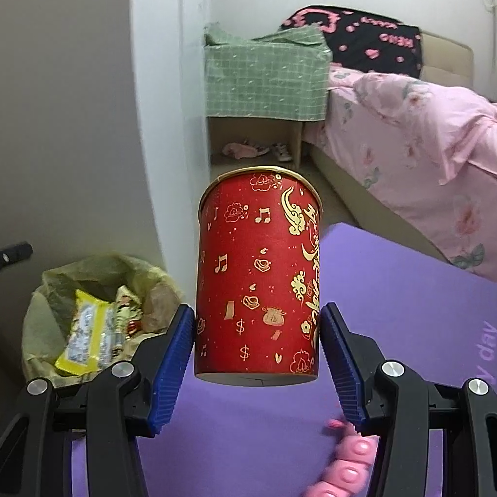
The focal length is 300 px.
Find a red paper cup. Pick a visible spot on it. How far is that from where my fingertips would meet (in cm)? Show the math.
Where the fingertips would meet: at (260, 319), depth: about 12.9 cm
Red paper cup: at (257, 277), depth: about 10.4 cm
Forward = object depth - fingertip depth = 10.4 - 12.9 = -2.5 cm
Right of the fingertips: about -0.1 cm
Down from the fingertips: about -2.2 cm
Distance = sqrt(forward^2 + right^2 + down^2) = sqrt((-2.5)^2 + (-0.1)^2 + (-2.2)^2) = 3.3 cm
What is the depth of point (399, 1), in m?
1.58
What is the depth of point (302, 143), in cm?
196.4
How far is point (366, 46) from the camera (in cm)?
164.5
